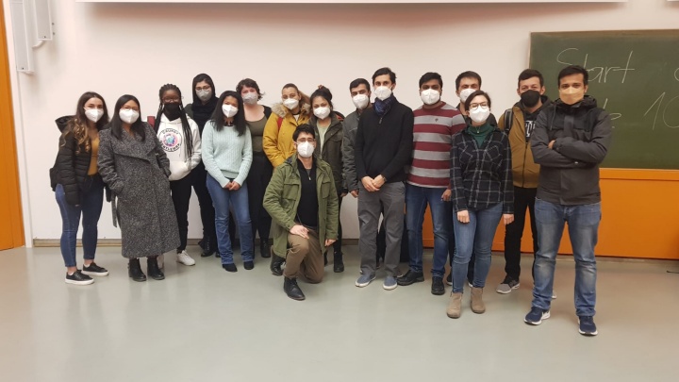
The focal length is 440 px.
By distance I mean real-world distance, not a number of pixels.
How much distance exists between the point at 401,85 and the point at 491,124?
1634mm

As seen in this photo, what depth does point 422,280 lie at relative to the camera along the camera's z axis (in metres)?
3.50

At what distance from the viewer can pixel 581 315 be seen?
2688 mm

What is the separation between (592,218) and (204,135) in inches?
113

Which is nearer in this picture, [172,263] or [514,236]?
[514,236]

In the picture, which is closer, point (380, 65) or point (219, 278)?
point (219, 278)

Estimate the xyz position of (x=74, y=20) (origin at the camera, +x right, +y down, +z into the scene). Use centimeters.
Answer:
(-255, -164, 425)

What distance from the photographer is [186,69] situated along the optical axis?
4352 millimetres

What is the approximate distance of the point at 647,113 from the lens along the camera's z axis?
389 centimetres

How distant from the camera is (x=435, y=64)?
4.27 m

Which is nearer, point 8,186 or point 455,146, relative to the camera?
point 455,146

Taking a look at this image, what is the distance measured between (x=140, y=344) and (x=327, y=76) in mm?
2894

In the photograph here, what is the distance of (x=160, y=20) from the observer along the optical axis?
168 inches

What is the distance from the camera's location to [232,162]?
12.0ft

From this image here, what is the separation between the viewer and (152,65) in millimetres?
4336

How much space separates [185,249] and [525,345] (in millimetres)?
2909

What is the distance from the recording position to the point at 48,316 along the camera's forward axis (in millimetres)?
2918

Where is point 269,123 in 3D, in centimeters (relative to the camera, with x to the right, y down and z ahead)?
(-59, -57, 370)

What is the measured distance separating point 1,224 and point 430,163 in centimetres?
417

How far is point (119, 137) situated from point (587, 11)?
4.08 meters

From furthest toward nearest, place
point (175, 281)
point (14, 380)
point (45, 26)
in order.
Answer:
point (45, 26)
point (175, 281)
point (14, 380)

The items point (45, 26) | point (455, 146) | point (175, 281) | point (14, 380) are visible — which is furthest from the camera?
point (45, 26)

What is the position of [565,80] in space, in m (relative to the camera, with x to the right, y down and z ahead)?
(1.30, -0.63, 2.54)
